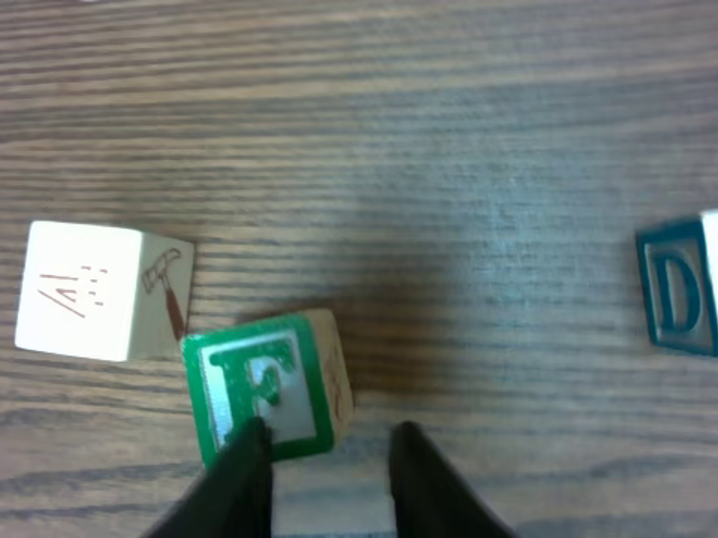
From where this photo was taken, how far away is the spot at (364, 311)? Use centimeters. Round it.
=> 13 cm.
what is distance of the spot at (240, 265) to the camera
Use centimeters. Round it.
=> 14 cm.
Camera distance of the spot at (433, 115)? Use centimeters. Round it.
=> 13 cm.
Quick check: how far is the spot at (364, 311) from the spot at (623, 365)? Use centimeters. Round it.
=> 7 cm.
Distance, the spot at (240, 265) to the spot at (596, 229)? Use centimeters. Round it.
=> 10 cm.
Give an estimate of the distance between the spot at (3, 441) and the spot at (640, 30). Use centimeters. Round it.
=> 22 cm.
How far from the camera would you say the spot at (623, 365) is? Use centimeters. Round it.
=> 13 cm.
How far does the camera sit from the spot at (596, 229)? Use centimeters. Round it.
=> 13 cm.
